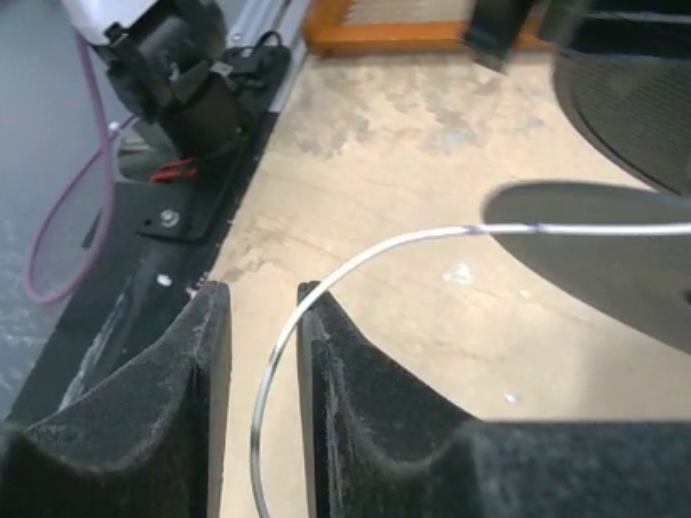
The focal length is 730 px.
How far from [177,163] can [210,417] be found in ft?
1.62

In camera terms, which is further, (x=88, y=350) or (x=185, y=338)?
(x=88, y=350)

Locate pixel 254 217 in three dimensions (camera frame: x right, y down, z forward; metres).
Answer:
(-0.069, -0.031, 0.545)

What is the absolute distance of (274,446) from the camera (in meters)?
0.44

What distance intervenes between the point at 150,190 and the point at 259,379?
0.20 meters

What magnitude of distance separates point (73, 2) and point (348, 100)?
22.5 centimetres

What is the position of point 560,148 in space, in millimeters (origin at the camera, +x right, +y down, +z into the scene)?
(138, -72, 486)

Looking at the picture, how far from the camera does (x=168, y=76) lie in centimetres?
47.9

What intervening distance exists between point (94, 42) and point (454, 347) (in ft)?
0.98

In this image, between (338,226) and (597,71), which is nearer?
(597,71)

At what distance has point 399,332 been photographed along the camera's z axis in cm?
45.5

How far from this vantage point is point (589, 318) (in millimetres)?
422

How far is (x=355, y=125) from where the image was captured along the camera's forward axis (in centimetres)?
55.9

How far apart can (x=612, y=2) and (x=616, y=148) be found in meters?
0.11

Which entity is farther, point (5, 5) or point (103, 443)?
point (5, 5)

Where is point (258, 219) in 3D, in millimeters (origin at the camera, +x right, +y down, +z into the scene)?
(-67, -30, 542)

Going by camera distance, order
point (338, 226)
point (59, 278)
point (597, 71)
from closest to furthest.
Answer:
1. point (597, 71)
2. point (338, 226)
3. point (59, 278)

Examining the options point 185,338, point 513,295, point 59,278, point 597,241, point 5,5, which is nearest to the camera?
point 185,338

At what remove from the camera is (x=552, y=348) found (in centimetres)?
42.0

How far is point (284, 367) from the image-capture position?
18.45 inches

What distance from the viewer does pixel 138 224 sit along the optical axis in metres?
0.57

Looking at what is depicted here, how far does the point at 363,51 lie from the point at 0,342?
14.75 inches

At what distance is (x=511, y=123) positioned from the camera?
0.51 m
